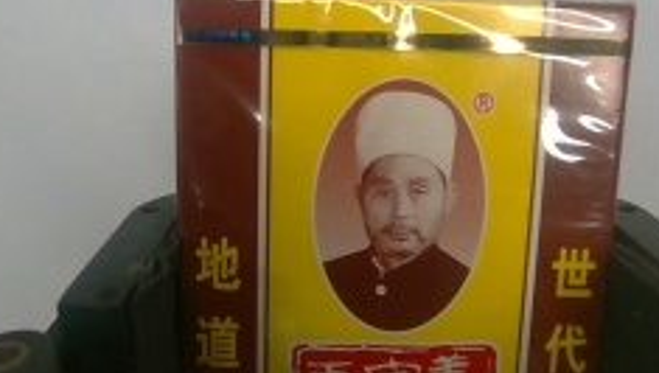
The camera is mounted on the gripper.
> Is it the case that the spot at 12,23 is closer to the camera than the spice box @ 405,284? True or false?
false
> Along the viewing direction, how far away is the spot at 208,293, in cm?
about 7.9cm
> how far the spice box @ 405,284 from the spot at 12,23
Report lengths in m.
about 0.143m
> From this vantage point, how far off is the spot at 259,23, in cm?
about 7.4cm
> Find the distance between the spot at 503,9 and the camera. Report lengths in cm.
about 7.4cm
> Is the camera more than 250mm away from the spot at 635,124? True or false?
false
